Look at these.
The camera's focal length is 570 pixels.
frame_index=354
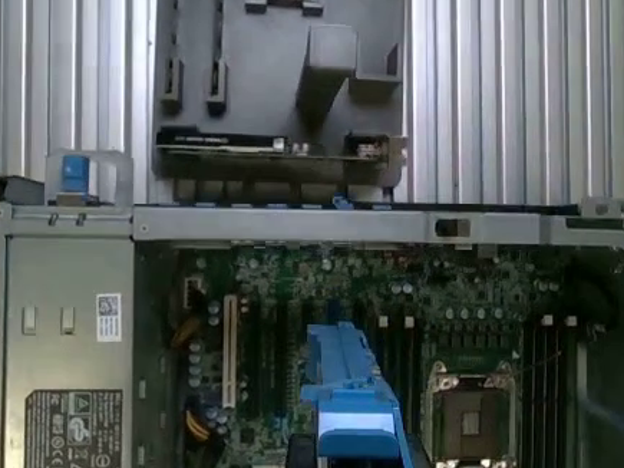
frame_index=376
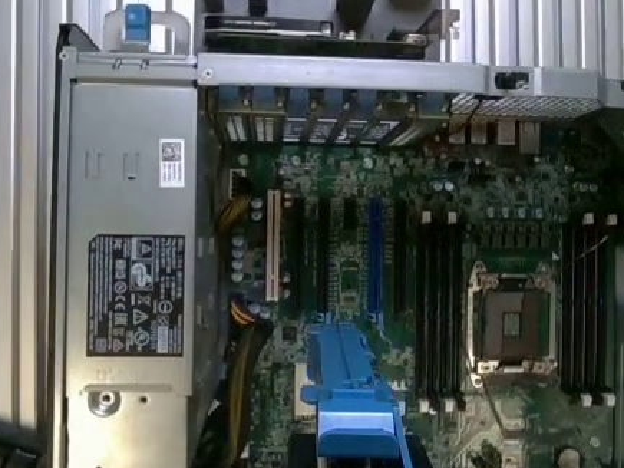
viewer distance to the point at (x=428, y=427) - 46.3cm
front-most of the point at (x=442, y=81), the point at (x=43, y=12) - the point at (x=442, y=81)
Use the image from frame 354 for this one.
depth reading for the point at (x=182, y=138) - 39.1cm
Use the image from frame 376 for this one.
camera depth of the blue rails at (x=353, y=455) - 11.0cm
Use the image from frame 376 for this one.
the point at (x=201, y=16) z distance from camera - 45.5cm
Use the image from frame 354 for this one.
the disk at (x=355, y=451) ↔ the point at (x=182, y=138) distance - 31.7cm
